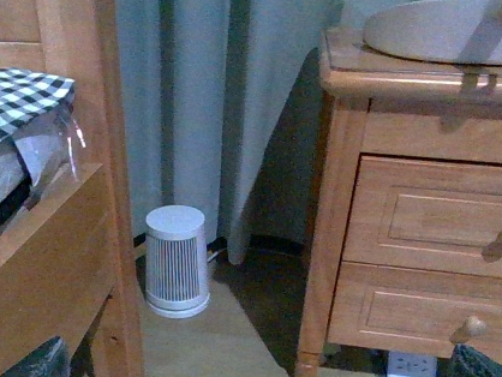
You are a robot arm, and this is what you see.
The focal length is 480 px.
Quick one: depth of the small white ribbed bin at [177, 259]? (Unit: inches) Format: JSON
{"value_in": 34.4}
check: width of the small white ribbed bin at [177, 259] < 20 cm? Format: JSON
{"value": true}
